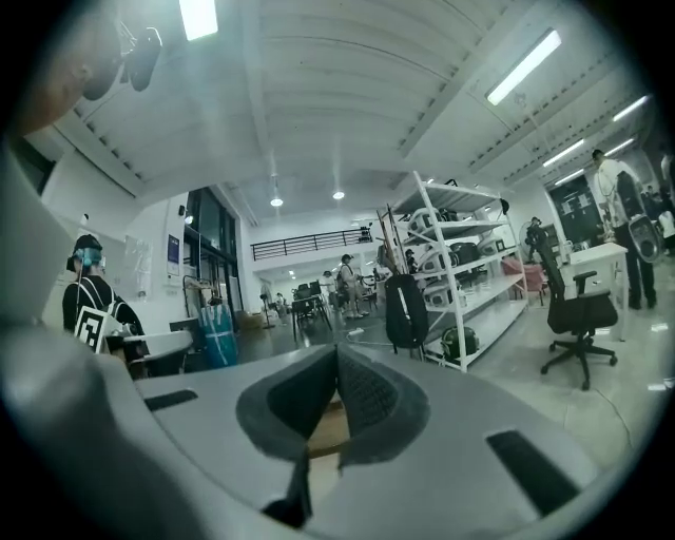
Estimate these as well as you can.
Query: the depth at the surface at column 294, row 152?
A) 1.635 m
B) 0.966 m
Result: A
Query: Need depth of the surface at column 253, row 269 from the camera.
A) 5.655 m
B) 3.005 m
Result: A
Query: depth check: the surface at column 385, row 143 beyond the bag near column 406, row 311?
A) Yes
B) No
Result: A
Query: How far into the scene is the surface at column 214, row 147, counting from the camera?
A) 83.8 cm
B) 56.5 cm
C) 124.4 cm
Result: C
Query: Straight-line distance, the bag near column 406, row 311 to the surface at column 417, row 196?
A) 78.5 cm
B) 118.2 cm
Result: B
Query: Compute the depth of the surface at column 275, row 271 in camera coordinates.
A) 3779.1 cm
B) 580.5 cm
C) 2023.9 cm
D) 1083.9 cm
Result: B
